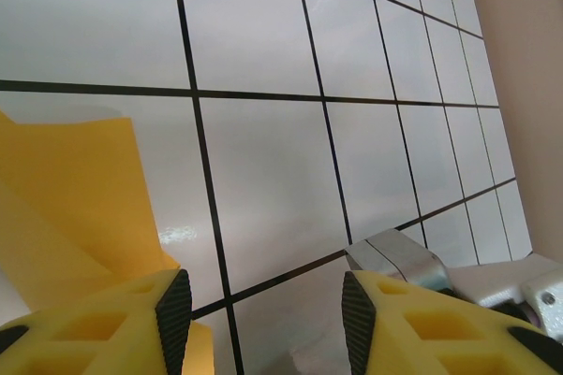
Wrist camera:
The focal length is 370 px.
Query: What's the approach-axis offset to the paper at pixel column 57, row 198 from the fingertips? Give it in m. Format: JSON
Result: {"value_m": 0.04}
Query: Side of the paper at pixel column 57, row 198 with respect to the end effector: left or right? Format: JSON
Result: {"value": "left"}
